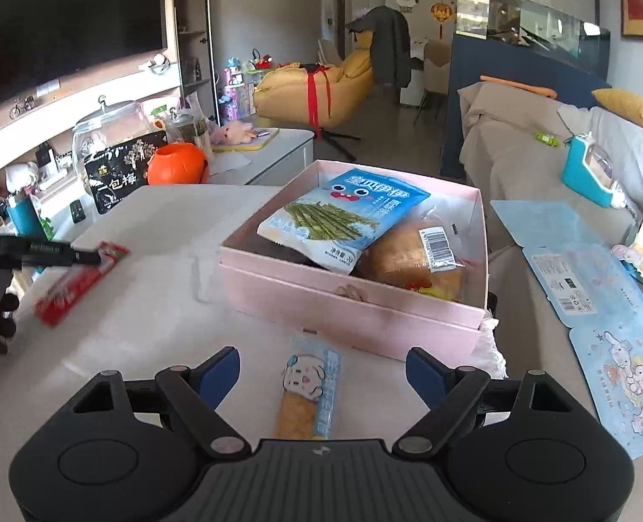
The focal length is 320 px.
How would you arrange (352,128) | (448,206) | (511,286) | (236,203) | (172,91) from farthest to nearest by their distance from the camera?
(352,128) > (172,91) > (511,286) > (236,203) > (448,206)

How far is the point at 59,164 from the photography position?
4.886 ft

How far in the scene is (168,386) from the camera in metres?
0.07

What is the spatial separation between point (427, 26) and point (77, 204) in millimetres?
5272

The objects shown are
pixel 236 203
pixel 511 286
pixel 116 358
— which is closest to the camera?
pixel 116 358

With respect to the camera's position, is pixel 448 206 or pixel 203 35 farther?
pixel 203 35

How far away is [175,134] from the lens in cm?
71.5

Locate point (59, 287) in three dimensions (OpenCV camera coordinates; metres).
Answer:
(-0.295, 0.025, 0.268)

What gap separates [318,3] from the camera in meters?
3.97

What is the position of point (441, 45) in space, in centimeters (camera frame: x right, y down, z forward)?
(107.5, -196.5, 224.1)

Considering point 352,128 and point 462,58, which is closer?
point 462,58

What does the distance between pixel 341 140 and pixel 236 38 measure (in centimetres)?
183.3

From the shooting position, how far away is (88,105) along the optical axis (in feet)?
4.62

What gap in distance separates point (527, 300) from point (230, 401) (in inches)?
17.79

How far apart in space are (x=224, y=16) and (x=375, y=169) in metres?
3.30

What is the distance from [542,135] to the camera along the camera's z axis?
3.574ft

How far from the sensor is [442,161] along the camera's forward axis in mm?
1774

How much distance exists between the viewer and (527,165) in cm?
81.8

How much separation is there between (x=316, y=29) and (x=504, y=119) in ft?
14.35

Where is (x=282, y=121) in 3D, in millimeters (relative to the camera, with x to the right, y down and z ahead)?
(-237, -845, 1784)

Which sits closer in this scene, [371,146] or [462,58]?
[462,58]

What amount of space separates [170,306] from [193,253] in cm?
8.3

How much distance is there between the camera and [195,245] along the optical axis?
0.35m
